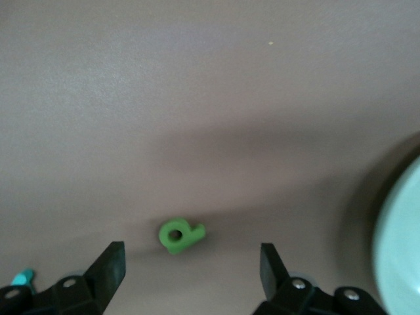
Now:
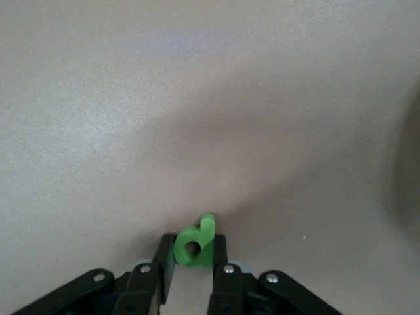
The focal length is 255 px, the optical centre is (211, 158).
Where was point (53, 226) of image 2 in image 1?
[71, 180]
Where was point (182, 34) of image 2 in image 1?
[216, 65]
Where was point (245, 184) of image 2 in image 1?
[229, 191]
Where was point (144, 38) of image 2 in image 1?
[186, 59]
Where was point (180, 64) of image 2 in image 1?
[207, 87]
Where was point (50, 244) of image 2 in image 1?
[64, 193]
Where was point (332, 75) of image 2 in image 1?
[319, 130]
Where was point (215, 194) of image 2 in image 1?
[204, 193]
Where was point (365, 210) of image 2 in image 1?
[312, 238]
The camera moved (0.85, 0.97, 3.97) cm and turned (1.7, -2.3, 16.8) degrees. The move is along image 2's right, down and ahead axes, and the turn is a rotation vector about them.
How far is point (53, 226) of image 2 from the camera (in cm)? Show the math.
Match in image 1: (71, 180)
Lens distortion: small
Corrected for the turn = (71, 180) rotated by (-1.7, 2.3, -16.8) degrees = (96, 225)
Parallax in x = 96 - 53 = 43 px
Pixels from centre = 96 - 211 = -115 px
Depth = (focal length · move right - pixels from centre · move ahead) / parallax = (255 · 0.85 - (-115) · 3.97) / 43 = (216.75 - (-456.55)) / 43 = 673.3 / 43 = 15.7 cm
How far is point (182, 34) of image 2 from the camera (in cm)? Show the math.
Match in image 1: (216, 65)
Lens distortion: small
Corrected for the turn = (216, 65) rotated by (-1.7, 2.3, -16.8) degrees = (200, 74)
Parallax in y = 74 - 34 = 40 px
Pixels from centre = 74 - 158 = -84 px
Depth = (focal length · move down - pixels from centre · move ahead) / parallax = (255 · 0.97 - (-84) · 3.97) / 40 = (247.35 - (-333.48)) / 40 = 580.83 / 40 = 14.5 cm
